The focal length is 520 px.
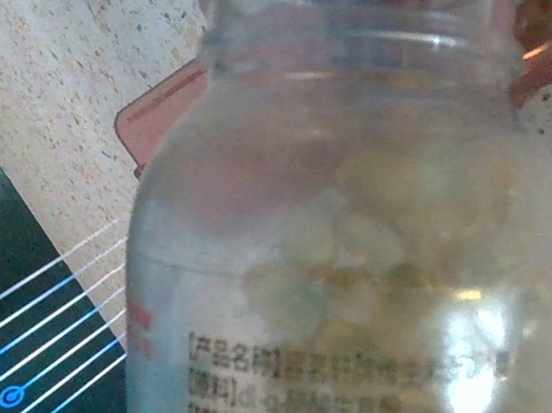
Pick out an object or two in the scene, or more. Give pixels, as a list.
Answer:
- clear bottle (350, 276)

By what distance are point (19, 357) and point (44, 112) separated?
0.237 metres

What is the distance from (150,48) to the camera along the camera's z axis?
158mm

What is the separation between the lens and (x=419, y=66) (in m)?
0.054

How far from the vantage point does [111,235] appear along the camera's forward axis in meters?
0.293

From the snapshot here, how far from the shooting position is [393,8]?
0.175ft

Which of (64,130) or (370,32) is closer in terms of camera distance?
(370,32)

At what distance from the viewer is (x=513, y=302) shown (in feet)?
0.162

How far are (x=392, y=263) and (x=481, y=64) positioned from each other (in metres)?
0.025

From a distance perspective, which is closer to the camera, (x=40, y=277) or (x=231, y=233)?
(x=231, y=233)

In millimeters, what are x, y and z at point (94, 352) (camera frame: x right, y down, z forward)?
(-152, 123, 445)

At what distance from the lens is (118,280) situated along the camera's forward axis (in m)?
0.336

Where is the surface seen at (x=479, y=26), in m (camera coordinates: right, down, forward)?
(0.022, -0.019, 0.055)

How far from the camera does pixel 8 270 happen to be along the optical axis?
38.8 centimetres

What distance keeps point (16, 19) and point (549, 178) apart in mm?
213

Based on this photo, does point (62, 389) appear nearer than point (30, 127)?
No

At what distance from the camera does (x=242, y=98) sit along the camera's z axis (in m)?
0.058

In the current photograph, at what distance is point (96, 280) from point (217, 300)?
0.348 metres
